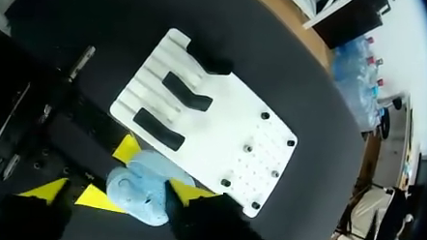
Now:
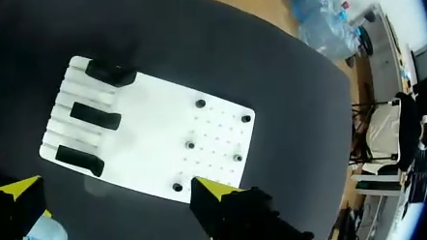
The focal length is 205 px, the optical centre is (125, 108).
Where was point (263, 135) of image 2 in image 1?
[296, 162]
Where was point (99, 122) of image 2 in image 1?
[183, 99]
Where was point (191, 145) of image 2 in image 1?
[248, 149]
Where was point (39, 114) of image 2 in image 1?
[119, 69]
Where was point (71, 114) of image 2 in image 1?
[163, 82]
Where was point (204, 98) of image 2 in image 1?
[269, 112]
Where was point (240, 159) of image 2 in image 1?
[276, 175]
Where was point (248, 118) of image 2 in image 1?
[292, 143]
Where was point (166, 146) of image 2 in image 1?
[229, 142]
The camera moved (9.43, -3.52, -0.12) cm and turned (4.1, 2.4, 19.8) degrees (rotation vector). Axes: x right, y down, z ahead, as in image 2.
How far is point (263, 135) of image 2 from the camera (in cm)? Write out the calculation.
Match in image 1: (296, 162)
Lens distortion: too large to triangulate
Depth by eye ≈ 27.3 cm
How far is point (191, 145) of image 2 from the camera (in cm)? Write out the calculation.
Match in image 1: (248, 149)
Lens distortion: too large to triangulate
Depth by eye ≈ 26.3 cm
